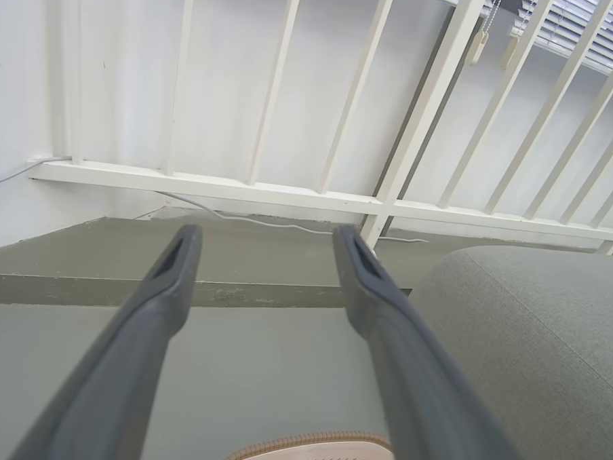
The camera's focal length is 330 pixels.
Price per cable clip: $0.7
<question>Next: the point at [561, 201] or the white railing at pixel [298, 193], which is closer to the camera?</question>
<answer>white railing at pixel [298, 193]</answer>
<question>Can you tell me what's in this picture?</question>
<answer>It shows a gripper's two grey fingers over a grey-green surface, with a white railing and a pale wall behind, a thin white cable along a ledge, a rounded grey fabric object on the right and part of a pinkish item with a tan edge at the bottom.</answer>
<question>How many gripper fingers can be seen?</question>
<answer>There are two gripper fingers in view.</answer>
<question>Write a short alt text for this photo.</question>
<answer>Two grey gripper fingers reach out in front of a white barred railing, with a grey padded surface on the right.</answer>
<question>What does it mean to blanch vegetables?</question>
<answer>Boil briefly, then cool in ice water.</answer>
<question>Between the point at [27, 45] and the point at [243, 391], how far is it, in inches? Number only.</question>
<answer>28.4</answer>
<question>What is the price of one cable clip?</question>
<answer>One cable clip costs $0.7.</answer>
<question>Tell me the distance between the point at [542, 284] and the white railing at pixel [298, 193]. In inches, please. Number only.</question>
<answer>19.6</answer>
